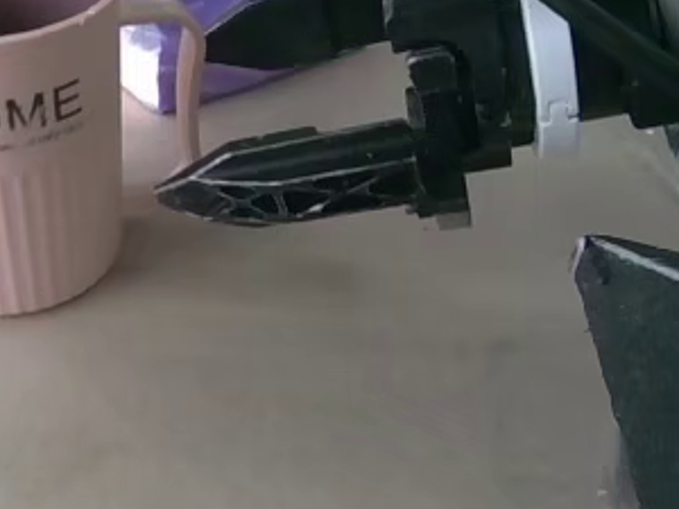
what depth is the mug at
(in metres) Return JSON.

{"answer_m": 0.237}

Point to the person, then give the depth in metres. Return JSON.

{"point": null, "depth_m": null}

